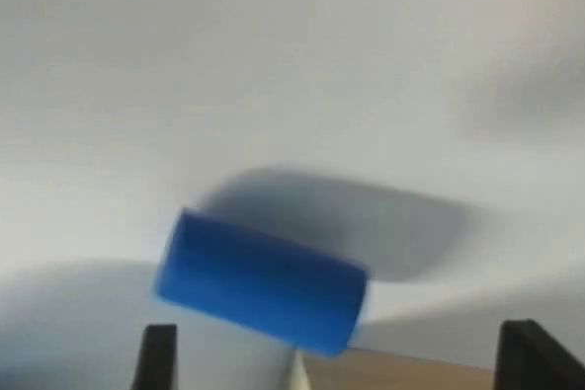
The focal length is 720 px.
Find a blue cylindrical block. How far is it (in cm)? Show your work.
Pixel: (250, 278)
Edge pixels: (167, 251), (358, 316)
Apparent size = √((358 - 167)² + (316 - 251)²) = 202 px
True size ≈ 6.5 cm
Depth = focal length · true size / apparent size = 720 · 6.5 / 202 = 23.2 cm
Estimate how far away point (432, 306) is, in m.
0.265
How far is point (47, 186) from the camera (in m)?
0.232
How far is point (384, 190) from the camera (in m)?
0.240
